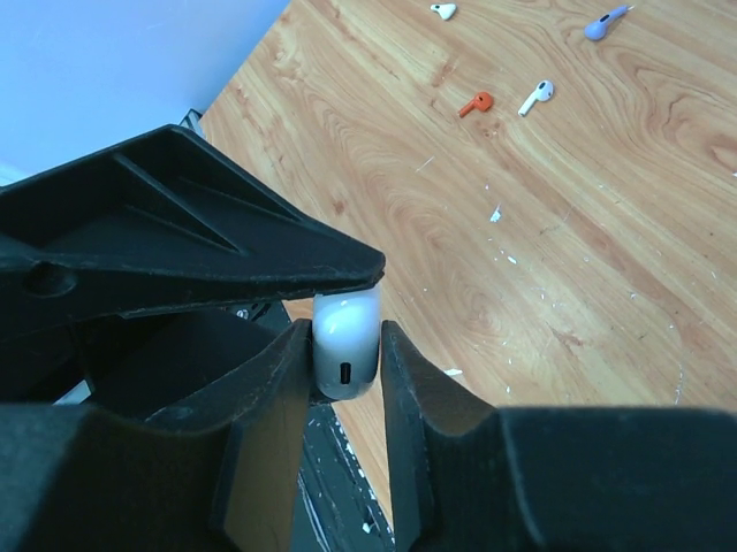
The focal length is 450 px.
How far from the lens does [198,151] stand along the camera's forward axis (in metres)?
0.136

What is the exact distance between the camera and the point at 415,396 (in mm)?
86

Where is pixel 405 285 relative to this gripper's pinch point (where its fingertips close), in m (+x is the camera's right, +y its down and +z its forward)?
(0.043, -0.008, 0.258)

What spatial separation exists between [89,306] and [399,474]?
77 millimetres

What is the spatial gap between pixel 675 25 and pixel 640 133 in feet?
0.283

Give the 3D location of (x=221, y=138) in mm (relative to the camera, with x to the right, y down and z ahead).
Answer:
(-209, -196, 649)

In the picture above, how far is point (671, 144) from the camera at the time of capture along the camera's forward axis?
310mm

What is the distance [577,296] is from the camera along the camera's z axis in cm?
32.1

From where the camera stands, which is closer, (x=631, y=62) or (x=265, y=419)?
(x=265, y=419)

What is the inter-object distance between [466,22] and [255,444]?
1.564 feet

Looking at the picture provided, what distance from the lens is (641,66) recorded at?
33.4 cm

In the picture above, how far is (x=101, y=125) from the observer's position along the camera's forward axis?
2.203 feet

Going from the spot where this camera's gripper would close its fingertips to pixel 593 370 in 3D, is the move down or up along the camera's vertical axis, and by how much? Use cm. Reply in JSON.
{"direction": "down", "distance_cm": 4.7}

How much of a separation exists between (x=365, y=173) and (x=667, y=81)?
0.873 feet

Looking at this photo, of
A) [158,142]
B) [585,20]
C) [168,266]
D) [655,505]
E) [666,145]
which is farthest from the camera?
[585,20]

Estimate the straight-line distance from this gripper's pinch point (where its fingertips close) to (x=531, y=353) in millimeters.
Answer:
226

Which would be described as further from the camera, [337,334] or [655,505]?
[337,334]

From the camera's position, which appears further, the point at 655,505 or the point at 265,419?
the point at 265,419

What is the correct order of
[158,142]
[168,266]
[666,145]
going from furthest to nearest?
[666,145] → [158,142] → [168,266]

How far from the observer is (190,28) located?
2.069 ft

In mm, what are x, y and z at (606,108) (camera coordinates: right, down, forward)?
(186, -127, 342)

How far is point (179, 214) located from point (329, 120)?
433 millimetres

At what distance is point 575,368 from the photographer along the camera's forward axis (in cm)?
31.1

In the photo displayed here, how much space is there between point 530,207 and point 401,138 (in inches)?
6.23

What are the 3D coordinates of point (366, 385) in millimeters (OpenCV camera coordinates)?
(1, 34, 134)

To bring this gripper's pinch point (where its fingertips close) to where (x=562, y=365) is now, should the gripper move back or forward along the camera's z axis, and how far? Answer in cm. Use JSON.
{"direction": "forward", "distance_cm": 16.6}

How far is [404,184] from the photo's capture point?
436mm
